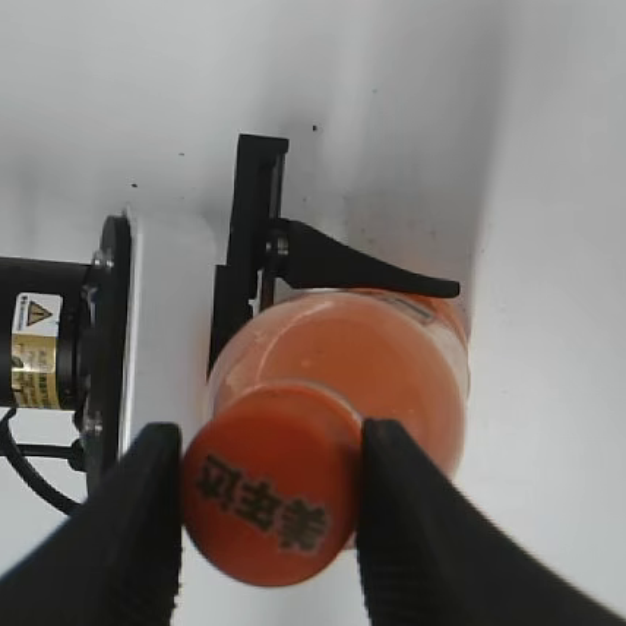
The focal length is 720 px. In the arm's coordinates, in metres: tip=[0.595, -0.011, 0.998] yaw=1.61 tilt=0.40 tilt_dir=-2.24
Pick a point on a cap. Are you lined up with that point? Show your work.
Cap: pixel (271, 502)
Going straight down, the gripper lands at: (274, 475)
Gap right in the picture ~ 0.004 m
Gap up in the picture ~ 0.003 m
Picture right, in the arm's axes = (cos(yaw), sin(yaw)) = (cos(1.61), sin(1.61)) = (-0.039, 0.999)
Picture up, in the arm's axes = (-sin(yaw), cos(yaw)) = (-0.999, -0.039)
Move = gap right * picture right + gap up * picture up = 0.004 * (-0.039, 0.999) + 0.003 * (-0.999, -0.039) = (-0.003, 0.004) m
New position = tip + move = (0.595, -0.011) + (-0.003, 0.004) = (0.592, -0.007) m
Length of the move = sqrt((-0.003)**2 + 0.004**2) = 0.005 m
Lined up (within 0.02 m)? 0.005 < 0.02, so yes
